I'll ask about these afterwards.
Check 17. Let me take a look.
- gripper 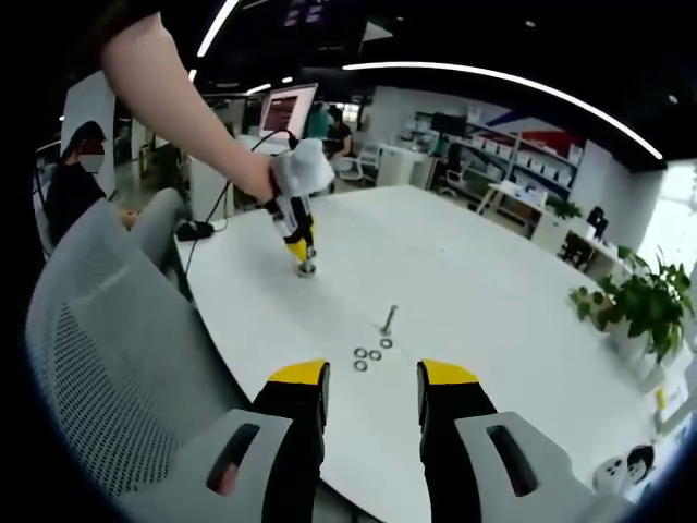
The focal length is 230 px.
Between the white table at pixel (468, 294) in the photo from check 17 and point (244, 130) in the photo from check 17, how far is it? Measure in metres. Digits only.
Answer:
5.816
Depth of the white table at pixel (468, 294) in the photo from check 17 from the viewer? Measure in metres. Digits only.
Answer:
0.472
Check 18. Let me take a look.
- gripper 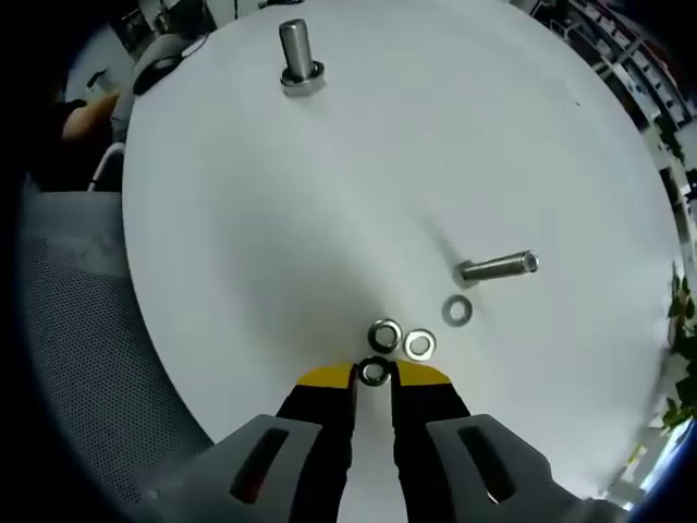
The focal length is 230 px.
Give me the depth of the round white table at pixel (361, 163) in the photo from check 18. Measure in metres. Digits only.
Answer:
0.137
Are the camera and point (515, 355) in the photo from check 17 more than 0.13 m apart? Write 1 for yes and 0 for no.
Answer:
1
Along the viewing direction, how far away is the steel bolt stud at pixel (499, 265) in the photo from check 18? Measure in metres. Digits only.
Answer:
0.089
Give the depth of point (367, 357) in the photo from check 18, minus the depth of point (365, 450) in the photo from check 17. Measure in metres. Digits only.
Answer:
-0.072
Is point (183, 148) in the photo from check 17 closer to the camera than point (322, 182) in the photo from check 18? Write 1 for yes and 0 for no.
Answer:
0
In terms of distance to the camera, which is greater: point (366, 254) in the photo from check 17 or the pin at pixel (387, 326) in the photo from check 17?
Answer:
point (366, 254) in the photo from check 17
